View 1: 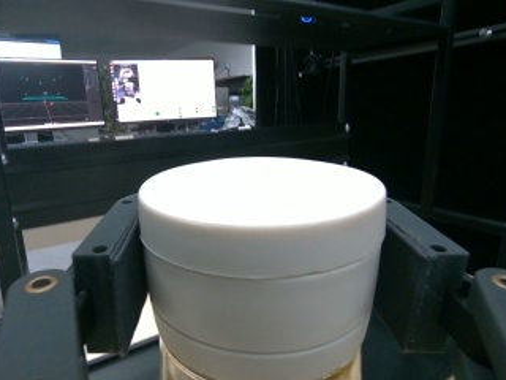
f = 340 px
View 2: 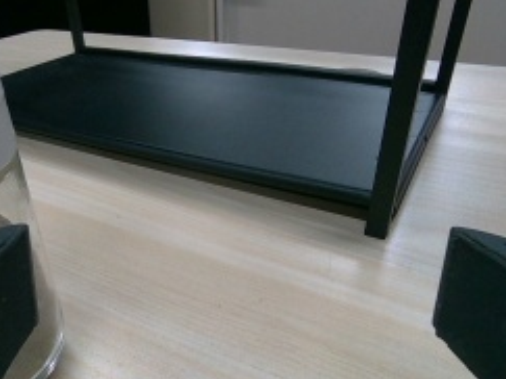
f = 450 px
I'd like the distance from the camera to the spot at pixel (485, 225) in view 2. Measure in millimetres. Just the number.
251
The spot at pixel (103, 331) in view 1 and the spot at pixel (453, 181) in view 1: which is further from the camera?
spot at pixel (453, 181) in view 1
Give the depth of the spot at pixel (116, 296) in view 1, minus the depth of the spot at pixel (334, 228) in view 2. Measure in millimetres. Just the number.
-176
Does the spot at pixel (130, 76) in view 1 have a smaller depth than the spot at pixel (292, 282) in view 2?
No.
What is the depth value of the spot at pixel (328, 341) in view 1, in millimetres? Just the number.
64
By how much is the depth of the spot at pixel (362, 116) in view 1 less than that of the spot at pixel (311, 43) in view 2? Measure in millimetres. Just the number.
318
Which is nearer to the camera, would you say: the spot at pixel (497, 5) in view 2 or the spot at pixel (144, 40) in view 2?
spot at pixel (144, 40) in view 2
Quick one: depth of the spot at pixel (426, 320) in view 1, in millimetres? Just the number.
74
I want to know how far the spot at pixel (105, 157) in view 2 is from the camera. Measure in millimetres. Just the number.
310
